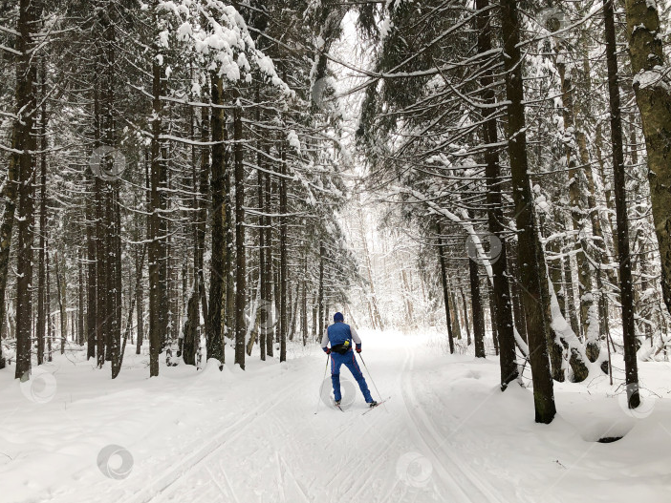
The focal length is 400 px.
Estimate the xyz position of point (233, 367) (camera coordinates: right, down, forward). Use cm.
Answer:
(-339, 387, 1297)

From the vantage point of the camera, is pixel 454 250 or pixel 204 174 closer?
pixel 204 174

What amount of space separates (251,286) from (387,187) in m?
18.9

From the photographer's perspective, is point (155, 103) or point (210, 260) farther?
point (210, 260)

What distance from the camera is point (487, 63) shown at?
7.51m

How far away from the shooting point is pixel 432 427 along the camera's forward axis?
23.8ft

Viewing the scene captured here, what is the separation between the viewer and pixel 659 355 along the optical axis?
1944 cm

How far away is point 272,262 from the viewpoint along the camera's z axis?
21840 millimetres

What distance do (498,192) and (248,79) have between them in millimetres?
6532

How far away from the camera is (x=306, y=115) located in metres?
12.9

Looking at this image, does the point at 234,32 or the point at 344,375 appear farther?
the point at 344,375

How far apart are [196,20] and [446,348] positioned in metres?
21.4

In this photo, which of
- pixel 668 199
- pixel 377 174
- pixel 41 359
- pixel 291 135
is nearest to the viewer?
pixel 668 199

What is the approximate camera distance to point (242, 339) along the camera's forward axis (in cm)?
1400

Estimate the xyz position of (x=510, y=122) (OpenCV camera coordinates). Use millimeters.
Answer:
(2934, -2163, 6902)

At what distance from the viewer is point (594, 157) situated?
14.4m

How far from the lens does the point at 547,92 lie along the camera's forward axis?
8.25 m

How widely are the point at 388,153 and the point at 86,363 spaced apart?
16.7 meters

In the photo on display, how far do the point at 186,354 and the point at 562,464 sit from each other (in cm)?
1206

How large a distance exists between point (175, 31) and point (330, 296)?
25.8 meters

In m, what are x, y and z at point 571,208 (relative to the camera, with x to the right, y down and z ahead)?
(6.08, -1.10, 10.67)

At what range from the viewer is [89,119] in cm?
1456

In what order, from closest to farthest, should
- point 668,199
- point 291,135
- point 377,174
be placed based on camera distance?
point 668,199, point 377,174, point 291,135
